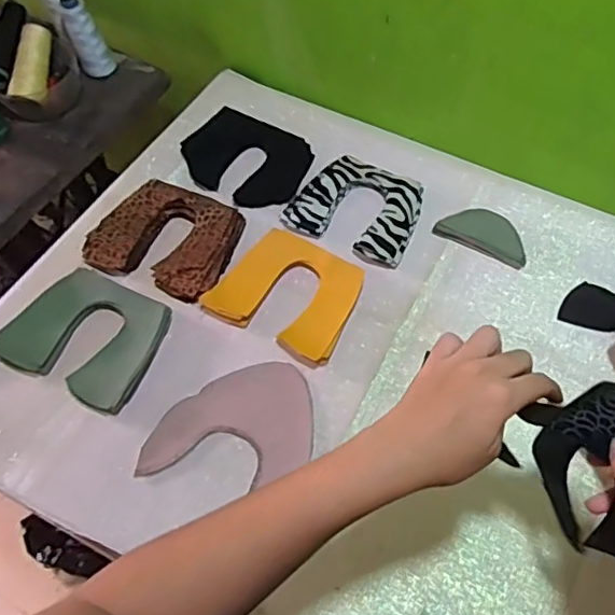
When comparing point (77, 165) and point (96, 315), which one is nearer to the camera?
point (96, 315)

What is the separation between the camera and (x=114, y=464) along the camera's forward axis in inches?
26.12

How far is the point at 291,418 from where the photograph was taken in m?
0.660

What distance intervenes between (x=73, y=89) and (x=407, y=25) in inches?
19.59

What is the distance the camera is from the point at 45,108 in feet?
3.003

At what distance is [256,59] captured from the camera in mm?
913

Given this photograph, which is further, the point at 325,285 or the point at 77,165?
the point at 77,165

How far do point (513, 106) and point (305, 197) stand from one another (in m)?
0.281

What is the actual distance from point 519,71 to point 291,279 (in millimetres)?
357

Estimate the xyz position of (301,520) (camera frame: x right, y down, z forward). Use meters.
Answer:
(0.000, 0.124, 0.370)

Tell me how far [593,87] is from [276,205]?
409mm

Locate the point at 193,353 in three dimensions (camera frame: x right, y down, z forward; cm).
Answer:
(-11.8, 5.0, 71.6)

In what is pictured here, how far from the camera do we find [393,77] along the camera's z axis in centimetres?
78.3

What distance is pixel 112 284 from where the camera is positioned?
765mm

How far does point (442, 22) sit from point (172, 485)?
57.1 centimetres

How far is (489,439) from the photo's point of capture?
37.4 centimetres

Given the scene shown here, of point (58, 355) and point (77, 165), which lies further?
point (77, 165)

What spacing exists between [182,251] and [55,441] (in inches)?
9.57

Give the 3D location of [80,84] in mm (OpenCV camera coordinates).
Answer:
(-311, -319, 941)

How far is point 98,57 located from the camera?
0.955 metres

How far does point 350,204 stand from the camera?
2.553 feet
